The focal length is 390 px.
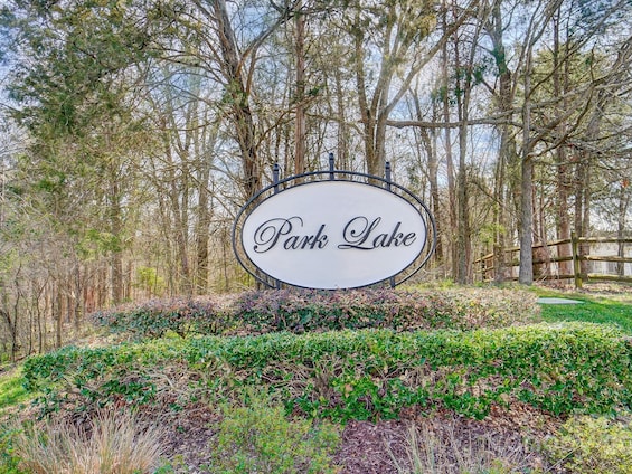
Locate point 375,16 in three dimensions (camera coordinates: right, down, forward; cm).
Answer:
(99, -367, 651)

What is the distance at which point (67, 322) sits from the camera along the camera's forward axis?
27.4 feet

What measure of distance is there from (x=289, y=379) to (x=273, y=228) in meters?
2.34

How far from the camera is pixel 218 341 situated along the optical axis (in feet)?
10.3

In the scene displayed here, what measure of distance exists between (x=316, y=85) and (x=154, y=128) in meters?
2.90

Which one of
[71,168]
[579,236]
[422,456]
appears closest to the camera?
[422,456]

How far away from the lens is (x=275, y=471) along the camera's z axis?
1.84m

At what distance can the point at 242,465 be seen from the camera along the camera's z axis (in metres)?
1.82

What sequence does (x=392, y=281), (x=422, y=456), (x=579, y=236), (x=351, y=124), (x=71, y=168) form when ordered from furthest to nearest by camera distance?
(x=579, y=236) > (x=351, y=124) > (x=71, y=168) > (x=392, y=281) > (x=422, y=456)

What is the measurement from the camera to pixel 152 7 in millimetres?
5789

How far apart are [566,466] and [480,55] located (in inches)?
371

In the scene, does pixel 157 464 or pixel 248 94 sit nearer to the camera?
pixel 157 464

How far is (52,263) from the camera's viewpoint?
6.51 m

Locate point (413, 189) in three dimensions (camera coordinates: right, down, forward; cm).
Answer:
(289, -140, 1152)

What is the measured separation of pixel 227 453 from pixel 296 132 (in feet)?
19.1

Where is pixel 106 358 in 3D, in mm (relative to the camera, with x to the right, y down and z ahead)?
(-1547, 900, 2981)

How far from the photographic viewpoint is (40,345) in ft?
22.1

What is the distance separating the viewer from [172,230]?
8.51 meters

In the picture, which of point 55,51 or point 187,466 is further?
point 55,51

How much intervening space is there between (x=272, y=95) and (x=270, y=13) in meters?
1.90

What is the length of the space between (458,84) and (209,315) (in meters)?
7.46

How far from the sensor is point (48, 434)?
258 cm

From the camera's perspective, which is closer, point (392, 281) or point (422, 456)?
point (422, 456)
